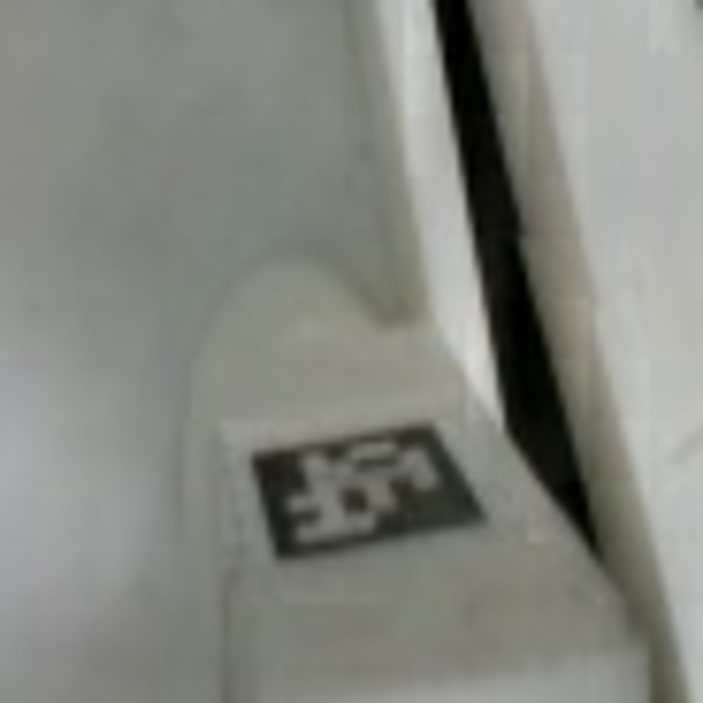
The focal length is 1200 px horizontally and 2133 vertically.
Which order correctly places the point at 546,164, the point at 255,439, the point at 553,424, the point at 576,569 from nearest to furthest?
the point at 576,569 < the point at 255,439 < the point at 546,164 < the point at 553,424

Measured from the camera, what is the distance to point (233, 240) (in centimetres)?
17.3

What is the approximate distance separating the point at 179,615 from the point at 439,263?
0.055m

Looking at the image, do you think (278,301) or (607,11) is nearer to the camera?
(607,11)

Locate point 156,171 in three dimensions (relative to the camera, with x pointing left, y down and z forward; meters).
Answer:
(0.028, -0.014, 0.170)

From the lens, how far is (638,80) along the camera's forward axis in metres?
0.150

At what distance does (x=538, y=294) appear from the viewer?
0.173m

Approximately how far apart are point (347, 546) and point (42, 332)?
0.258 feet

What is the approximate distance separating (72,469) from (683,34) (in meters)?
0.090

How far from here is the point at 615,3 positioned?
148 mm

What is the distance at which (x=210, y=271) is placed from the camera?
0.569 feet

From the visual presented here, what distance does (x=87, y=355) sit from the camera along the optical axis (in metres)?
0.172

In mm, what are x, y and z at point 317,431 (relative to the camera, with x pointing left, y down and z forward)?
(4, 5, 128)

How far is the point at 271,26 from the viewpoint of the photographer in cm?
17.1

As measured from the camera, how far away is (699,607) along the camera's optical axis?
161 mm

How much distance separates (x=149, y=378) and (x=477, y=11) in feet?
0.182

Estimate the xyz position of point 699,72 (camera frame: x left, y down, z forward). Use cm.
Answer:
(-4.3, -2.0, 15.1)

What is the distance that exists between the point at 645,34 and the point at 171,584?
3.18 inches

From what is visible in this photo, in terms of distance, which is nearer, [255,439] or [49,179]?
[255,439]

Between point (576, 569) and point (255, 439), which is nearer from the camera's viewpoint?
point (576, 569)

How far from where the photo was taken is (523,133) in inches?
6.28

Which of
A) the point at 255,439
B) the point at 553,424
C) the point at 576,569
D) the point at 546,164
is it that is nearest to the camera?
the point at 576,569
